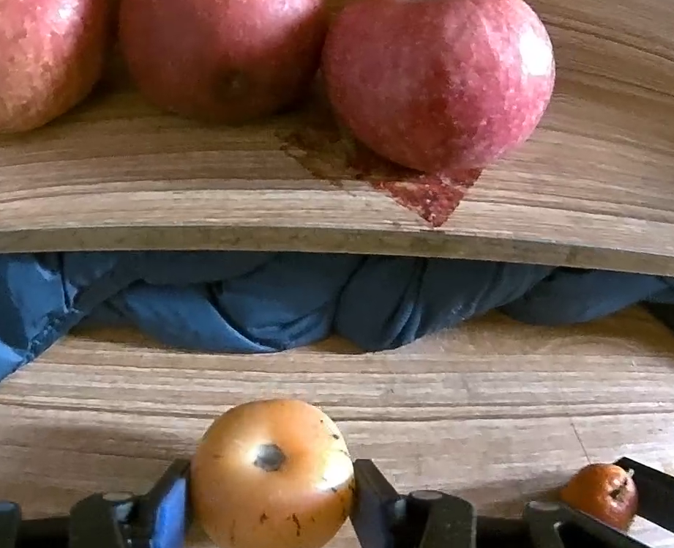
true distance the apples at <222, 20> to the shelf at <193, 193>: 2.0 inches.
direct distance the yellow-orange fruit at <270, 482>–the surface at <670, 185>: 7.1 inches.
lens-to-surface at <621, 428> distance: 7.5 inches.
